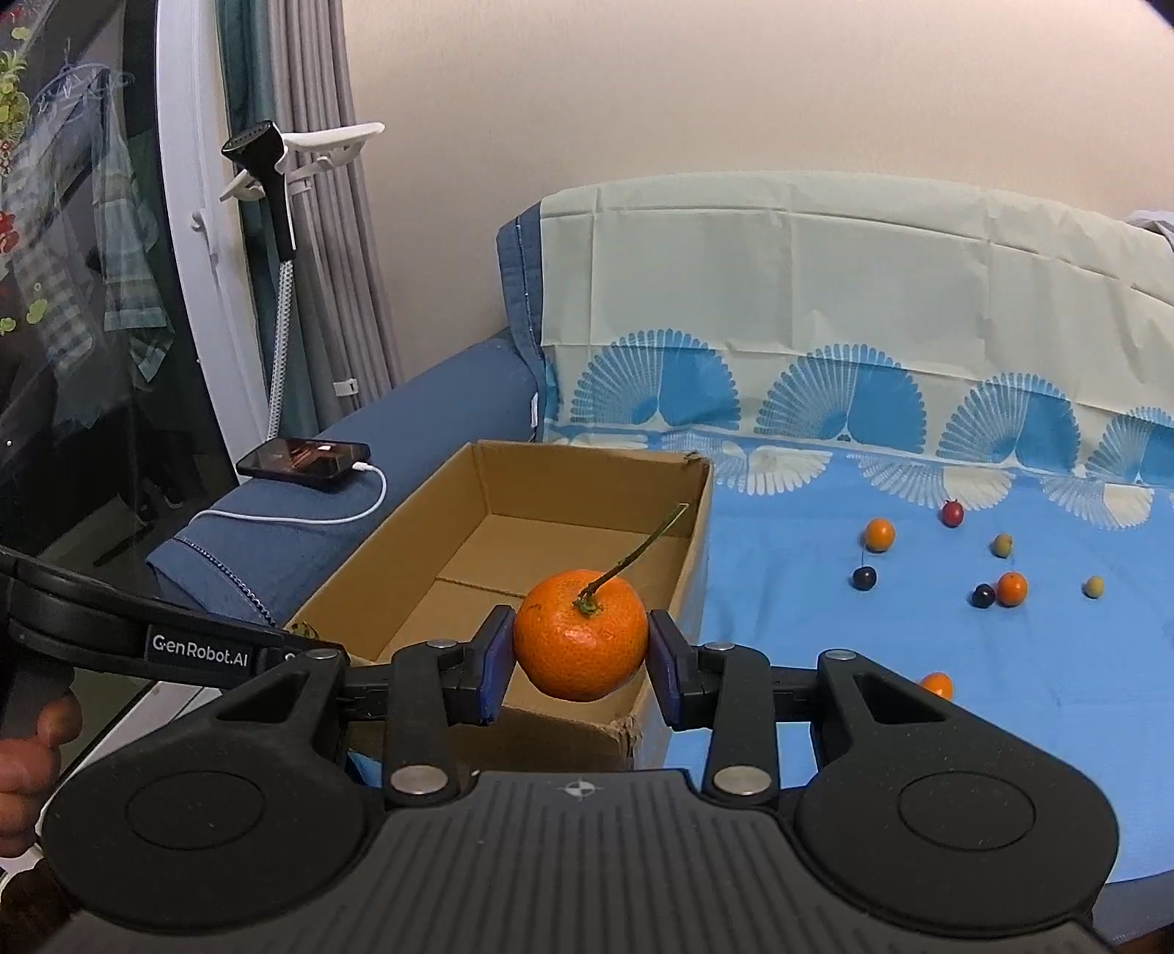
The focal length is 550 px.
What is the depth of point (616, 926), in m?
0.036
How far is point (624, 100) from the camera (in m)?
0.796
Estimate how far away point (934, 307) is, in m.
0.649
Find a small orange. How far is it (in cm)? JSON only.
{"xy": [577, 647], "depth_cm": 12.4}
